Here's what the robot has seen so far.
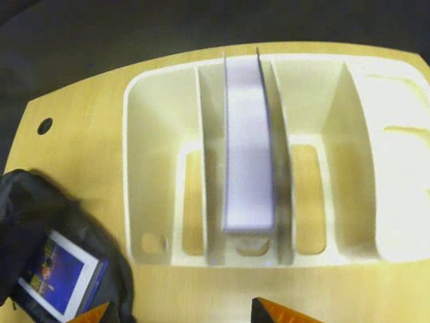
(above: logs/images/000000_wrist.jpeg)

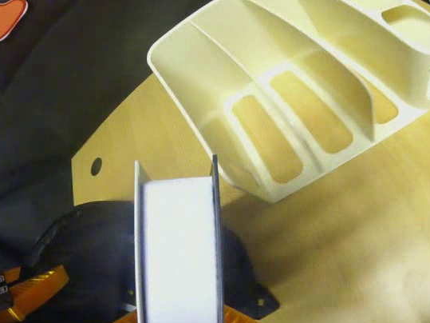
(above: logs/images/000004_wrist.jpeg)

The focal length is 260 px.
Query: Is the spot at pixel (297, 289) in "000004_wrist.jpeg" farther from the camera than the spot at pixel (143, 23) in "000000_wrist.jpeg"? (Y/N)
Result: N
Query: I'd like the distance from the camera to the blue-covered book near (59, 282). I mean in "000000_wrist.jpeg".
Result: 335 mm
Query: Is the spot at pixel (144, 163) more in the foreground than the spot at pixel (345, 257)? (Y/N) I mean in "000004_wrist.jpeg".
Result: N
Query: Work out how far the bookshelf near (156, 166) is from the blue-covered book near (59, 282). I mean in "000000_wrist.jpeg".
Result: 293 mm
